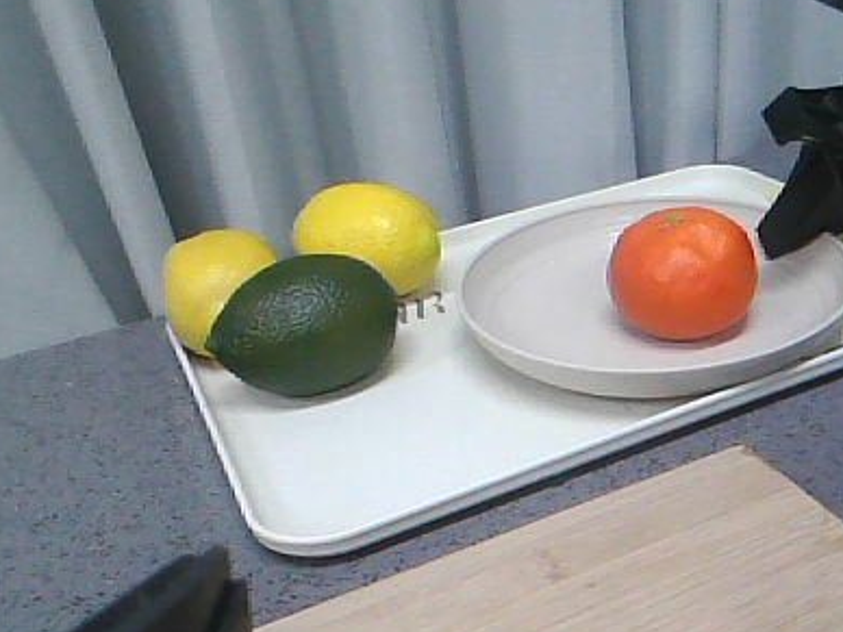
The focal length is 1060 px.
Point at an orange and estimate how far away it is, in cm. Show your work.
Location: (685, 270)
Edge pixels: (607, 273), (757, 273)
Size in the image = 757 − 607 = 150 px
True size ≈ 7.0 cm
Depth = focal length × true size ÷ size in the image = 1060 × 7.0 ÷ 150 = 49.5 cm
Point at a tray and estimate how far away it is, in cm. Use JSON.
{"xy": [342, 472], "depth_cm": 45.0}
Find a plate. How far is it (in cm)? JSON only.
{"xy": [535, 298], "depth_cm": 58.7}
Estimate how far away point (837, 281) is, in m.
0.529
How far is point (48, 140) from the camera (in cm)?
57.6
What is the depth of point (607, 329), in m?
0.547
